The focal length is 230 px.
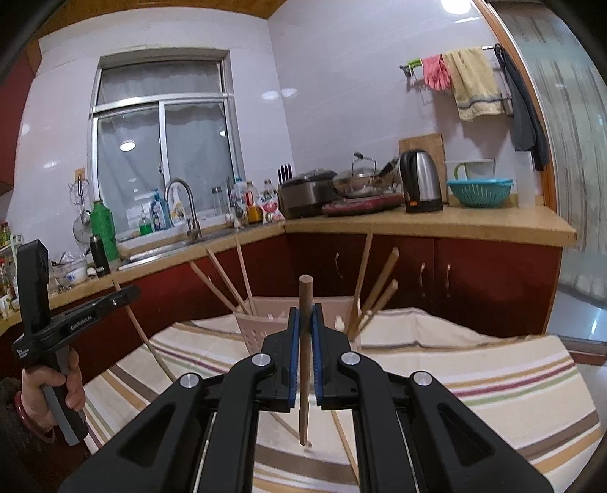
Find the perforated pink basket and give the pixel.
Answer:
[261, 330]

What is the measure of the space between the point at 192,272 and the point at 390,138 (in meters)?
1.19

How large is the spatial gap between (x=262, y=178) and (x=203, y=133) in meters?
0.61

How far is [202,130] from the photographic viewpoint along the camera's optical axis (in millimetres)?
1481

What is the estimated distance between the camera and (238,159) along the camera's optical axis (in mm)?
1564

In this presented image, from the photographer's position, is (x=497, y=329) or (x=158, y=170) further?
(x=158, y=170)

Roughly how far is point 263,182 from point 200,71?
1.28 meters

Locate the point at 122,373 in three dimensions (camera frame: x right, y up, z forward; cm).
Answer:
(-44.6, -28.8, 38.3)

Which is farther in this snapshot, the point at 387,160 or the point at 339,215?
the point at 387,160

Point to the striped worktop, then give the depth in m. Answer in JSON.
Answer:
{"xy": [474, 365], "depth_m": 0.283}

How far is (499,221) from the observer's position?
0.44 m

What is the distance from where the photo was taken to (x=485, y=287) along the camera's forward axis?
47.4cm

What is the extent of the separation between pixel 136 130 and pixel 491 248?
2032 millimetres

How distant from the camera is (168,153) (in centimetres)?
133.7

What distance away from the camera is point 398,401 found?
0.209 feet

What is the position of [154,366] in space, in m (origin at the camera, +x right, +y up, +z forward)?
(-0.354, -0.262, 0.420)

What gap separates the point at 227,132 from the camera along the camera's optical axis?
157.0cm

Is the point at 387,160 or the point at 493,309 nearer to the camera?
the point at 493,309

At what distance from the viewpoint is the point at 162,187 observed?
1329mm
